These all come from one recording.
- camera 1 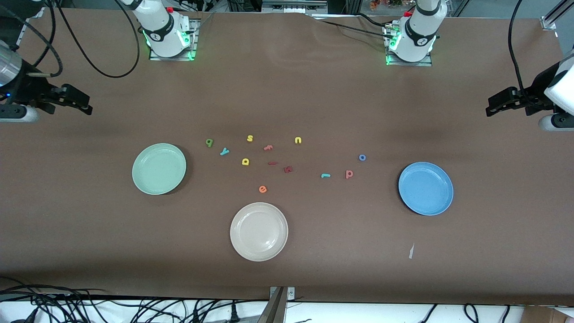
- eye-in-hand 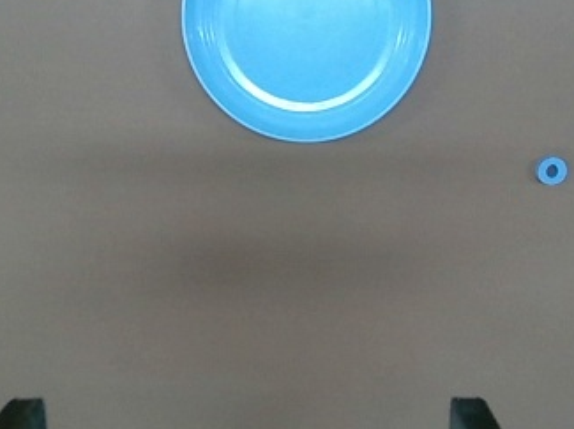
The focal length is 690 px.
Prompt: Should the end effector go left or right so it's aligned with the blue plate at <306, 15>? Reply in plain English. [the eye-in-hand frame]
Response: Easy: right.

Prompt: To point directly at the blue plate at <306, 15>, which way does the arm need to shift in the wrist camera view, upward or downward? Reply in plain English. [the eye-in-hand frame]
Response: Shift up.

